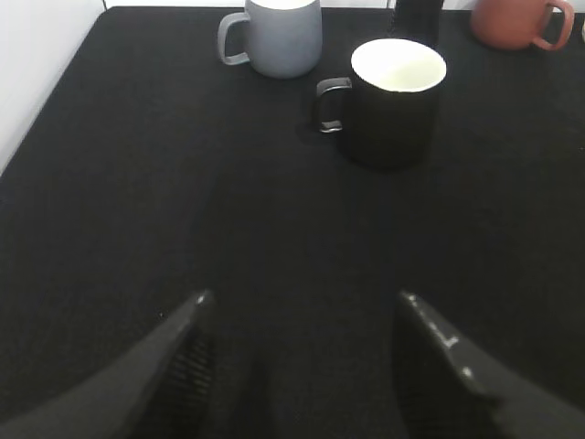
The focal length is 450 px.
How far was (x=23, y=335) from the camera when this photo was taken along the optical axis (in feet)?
0.98

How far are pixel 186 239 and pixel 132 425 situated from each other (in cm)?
28.6

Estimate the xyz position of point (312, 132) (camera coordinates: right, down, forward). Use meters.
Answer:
(0.019, -0.072, 0.447)

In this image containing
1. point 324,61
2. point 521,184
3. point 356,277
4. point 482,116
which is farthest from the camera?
point 324,61

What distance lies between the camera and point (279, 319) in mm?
308

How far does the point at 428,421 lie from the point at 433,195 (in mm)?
306

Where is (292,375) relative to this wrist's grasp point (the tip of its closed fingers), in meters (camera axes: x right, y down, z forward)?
(-0.003, 0.071, 0.162)

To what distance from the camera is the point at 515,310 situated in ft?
1.03

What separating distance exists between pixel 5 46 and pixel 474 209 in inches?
18.40

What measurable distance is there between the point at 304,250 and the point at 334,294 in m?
0.04

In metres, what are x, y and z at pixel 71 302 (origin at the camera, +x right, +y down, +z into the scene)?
(-0.154, 0.068, 0.316)

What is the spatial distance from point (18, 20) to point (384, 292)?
447mm

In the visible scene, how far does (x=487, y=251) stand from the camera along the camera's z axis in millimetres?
348

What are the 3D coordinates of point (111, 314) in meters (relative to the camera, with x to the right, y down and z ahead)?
(-0.124, 0.075, 0.310)

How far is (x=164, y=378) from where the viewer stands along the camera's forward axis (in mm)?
90

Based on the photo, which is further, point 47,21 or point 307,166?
point 47,21

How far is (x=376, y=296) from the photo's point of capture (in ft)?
1.05

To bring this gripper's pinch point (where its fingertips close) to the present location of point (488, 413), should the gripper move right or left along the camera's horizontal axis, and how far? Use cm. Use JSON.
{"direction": "right", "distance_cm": 2.8}

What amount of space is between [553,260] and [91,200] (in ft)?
1.22

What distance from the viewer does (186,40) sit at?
56.6cm

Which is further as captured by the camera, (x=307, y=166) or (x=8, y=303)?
(x=307, y=166)

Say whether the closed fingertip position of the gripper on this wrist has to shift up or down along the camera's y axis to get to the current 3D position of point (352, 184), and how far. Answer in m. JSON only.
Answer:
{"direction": "up", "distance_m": 0.053}

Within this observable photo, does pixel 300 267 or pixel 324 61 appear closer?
pixel 300 267

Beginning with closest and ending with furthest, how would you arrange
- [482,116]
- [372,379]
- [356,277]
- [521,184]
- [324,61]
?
[372,379], [356,277], [521,184], [482,116], [324,61]

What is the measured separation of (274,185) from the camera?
0.40 m

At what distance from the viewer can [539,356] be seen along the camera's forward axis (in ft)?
0.96

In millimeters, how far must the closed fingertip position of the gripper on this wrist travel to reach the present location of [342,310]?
199
